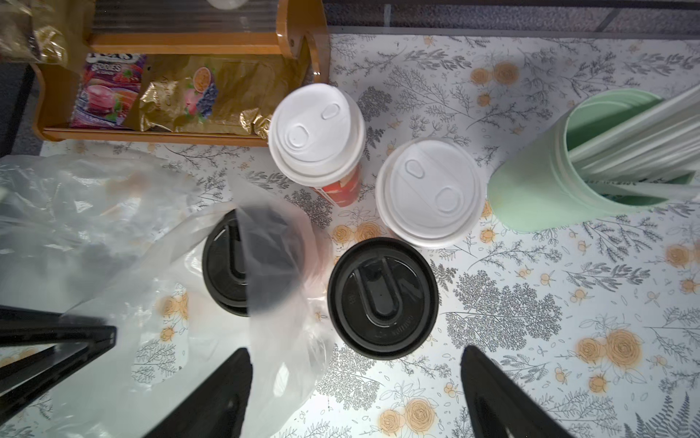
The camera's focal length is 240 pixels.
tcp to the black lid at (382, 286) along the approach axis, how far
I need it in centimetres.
approx. 8.3 cm

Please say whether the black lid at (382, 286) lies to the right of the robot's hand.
yes

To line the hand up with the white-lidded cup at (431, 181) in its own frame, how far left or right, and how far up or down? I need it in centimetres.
right by 6.1 cm, up by 2.6 cm

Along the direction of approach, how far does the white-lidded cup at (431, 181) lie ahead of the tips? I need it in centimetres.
approx. 12.7 cm

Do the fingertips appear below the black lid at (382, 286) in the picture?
yes

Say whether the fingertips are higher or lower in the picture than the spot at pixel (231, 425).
higher

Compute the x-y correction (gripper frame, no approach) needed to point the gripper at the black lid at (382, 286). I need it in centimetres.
right by 2.1 cm, down by 3.6 cm

